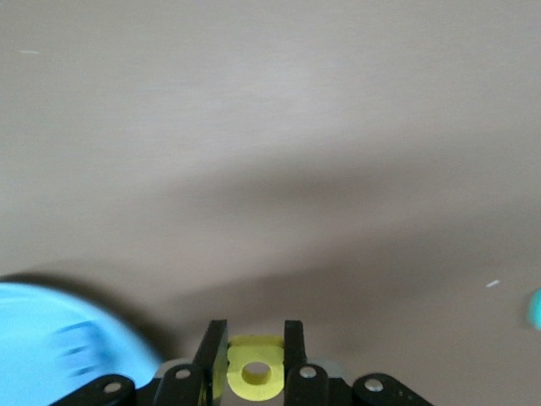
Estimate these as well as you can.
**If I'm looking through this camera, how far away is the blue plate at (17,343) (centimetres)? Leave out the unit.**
23.5

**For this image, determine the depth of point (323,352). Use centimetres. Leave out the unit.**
23.8

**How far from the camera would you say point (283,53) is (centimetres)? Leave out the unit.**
21.0

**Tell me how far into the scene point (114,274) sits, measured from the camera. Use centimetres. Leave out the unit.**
23.3

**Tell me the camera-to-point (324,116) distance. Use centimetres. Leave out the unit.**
21.5

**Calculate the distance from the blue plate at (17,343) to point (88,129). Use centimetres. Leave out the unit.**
13.7

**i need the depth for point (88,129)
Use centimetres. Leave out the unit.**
22.0

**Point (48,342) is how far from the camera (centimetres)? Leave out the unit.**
23.4

